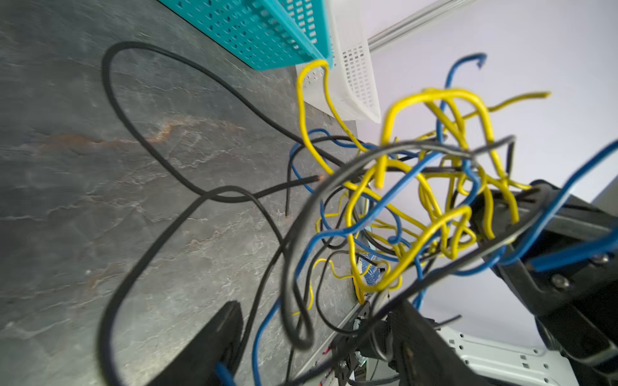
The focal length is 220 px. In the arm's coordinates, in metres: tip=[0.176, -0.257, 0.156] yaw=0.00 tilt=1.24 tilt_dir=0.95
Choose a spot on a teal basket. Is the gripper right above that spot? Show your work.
Teal basket: pixel (275, 34)
Going straight down, the gripper lands at: (143, 306)
Error right in the picture ≈ 0.020 m
Error up in the picture ≈ 0.247 m
Picture right, in the arm's axes = (cos(yaw), sin(yaw)) = (cos(0.00), sin(0.00)) = (1.000, 0.000)
Picture up, in the arm's axes = (-sin(yaw), cos(yaw)) = (0.000, 1.000)
Move = error right × picture right + error up × picture up = 0.020 × (1.000, 0.000) + 0.247 × (0.000, 1.000) = (0.020, 0.247) m
New position = tip + move = (0.176, -0.257) + (0.020, 0.247) = (0.196, -0.010) m
Length of the move = √(0.020² + 0.247²) = 0.248 m
Lined up (within 0.02 m)? 0.248 ≥ 0.02, so no
